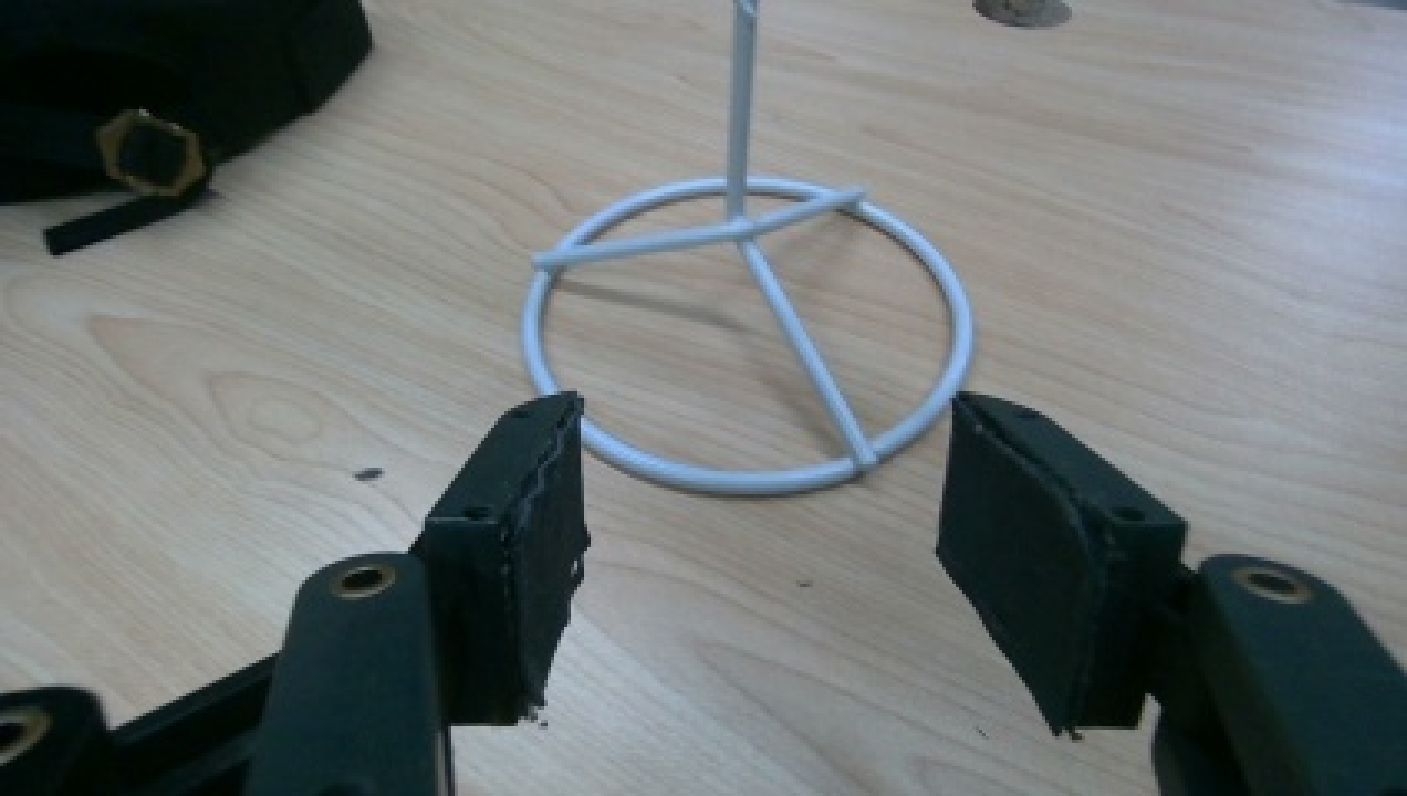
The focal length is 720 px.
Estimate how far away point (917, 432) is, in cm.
19.1
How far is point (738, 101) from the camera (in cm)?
18.5
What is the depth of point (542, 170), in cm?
28.0
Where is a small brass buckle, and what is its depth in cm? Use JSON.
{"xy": [131, 121], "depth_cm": 24.6}
